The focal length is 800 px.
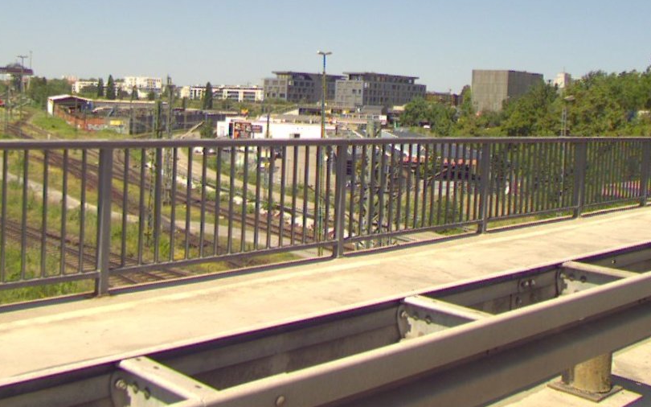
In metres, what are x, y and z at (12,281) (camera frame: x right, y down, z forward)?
(-15.09, 3.63, 37.43)

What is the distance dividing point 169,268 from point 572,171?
126 ft

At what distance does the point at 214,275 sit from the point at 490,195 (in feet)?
123

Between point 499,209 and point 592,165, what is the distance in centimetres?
233

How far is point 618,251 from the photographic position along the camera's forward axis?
8159mm

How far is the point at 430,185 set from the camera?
25.8 ft

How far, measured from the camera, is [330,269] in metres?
45.3

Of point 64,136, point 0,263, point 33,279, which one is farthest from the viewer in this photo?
point 0,263

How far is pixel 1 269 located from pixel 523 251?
114 ft

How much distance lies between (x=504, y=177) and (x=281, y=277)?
123 ft

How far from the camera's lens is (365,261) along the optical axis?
3176cm

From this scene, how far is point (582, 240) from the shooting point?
8.60m

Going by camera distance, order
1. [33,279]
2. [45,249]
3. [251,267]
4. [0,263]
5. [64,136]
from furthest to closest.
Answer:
[251,267], [45,249], [0,263], [33,279], [64,136]

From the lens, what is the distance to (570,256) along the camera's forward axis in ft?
25.1

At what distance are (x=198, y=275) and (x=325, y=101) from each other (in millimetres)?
12255

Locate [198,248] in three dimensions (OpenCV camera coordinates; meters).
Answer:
(-8.08, 2.74, 49.97)

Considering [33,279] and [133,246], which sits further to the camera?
[133,246]

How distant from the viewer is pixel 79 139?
4.88 metres

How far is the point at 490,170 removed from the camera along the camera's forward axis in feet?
28.3

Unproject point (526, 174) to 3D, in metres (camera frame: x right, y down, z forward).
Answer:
(2.22, -0.33, 9.32)

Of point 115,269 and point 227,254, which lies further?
point 227,254

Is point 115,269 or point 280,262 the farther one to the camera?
point 280,262

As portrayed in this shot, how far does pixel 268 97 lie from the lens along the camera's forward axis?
6733cm
